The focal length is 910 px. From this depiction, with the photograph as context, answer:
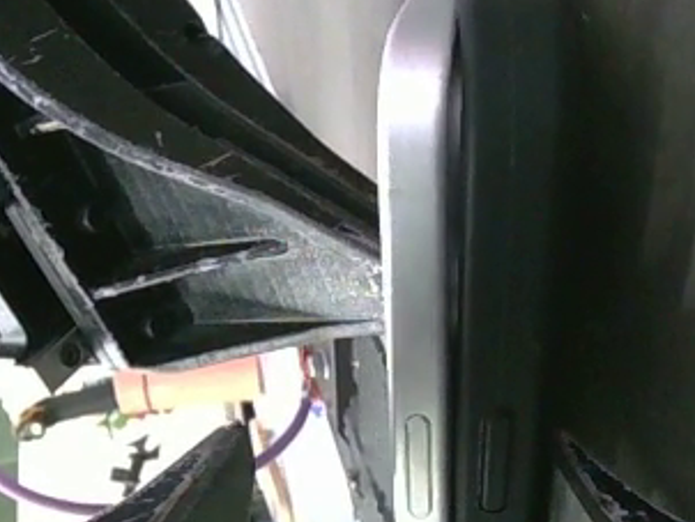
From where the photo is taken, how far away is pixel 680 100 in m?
0.109

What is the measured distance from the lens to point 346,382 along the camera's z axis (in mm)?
368

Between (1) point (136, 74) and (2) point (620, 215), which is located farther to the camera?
(1) point (136, 74)

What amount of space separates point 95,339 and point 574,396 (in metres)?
0.116

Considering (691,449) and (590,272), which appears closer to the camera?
(691,449)

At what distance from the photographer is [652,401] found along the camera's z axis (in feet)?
0.420

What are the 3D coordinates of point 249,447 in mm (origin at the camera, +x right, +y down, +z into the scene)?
(-15, 29, 141)

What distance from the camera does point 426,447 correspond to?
116mm

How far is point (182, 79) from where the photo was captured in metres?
0.200

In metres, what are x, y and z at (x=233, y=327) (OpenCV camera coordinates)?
(-0.026, 0.016, 0.212)

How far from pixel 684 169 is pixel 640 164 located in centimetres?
1.1

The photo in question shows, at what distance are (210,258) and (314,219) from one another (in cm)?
2.8

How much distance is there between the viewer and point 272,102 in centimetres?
20.4

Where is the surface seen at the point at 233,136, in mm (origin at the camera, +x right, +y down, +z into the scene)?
(-24, -26, 197)

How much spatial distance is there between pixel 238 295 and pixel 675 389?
0.111 metres

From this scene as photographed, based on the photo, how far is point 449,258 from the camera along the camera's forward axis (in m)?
0.104

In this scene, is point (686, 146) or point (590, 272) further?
point (590, 272)

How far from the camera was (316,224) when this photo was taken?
18.3 cm

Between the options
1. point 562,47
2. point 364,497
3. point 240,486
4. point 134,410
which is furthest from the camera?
point 134,410

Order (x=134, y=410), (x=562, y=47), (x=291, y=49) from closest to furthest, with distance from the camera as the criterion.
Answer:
(x=562, y=47), (x=291, y=49), (x=134, y=410)

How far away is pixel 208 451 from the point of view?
12.7 cm

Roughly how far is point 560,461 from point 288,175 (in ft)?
0.314

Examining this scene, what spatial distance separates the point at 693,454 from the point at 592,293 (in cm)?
3.2
